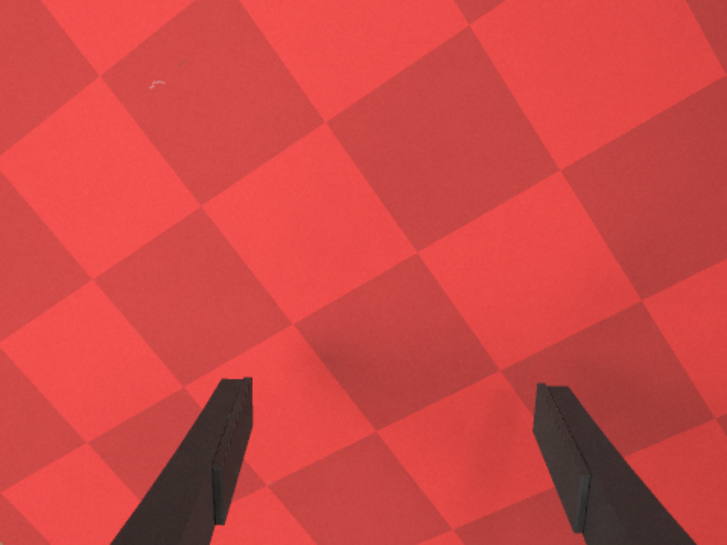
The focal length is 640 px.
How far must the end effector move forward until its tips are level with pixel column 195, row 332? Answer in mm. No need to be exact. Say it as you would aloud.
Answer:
thirty-eight millimetres
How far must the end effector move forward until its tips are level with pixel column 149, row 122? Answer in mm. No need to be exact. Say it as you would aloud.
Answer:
thirty-four millimetres
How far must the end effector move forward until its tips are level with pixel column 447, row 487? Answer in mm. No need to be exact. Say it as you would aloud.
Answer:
thirty-two millimetres
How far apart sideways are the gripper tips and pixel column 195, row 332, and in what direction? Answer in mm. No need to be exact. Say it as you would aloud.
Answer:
left by sixty-two millimetres
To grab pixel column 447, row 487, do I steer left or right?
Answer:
right
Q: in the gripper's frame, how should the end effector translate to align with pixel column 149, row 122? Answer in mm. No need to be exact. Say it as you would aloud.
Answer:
left by sixty-nine millimetres and up by sixty-nine millimetres
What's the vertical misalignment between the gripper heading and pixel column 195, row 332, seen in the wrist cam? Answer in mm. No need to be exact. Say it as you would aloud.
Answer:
up by one millimetre
